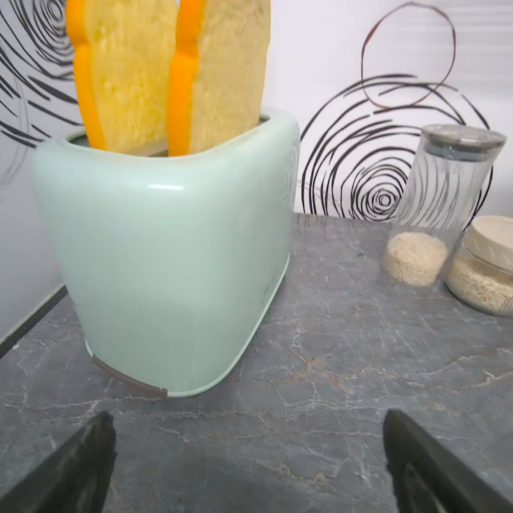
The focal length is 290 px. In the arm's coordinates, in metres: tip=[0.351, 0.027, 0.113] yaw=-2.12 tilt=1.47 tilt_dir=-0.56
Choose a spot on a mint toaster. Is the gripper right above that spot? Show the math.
Mint toaster: pixel (165, 266)
Going straight down, the gripper lands: below the picture
Offset right in the picture ≈ -0.042 m
Offset up in the picture ≈ 0.069 m
Picture right, in the arm's axes = (cos(yaw), sin(yaw)) = (cos(-2.12), sin(-2.12)) = (-0.522, -0.853)
Picture up, in the arm's axes = (-sin(yaw), cos(yaw)) = (0.853, -0.522)
Move = offset right × picture right + offset up × picture up = -0.042 × (-0.522, -0.853) + 0.069 × (0.853, -0.522) = (0.081, 0.000) m
Goal = tip + move = (0.351, 0.027) + (0.081, 0.000) = (0.432, 0.027) m
Distance to move = √(0.081² + 0.000²) = 0.081 m
Lined up (within 0.02 m)? 0.081 ≥ 0.02, so no
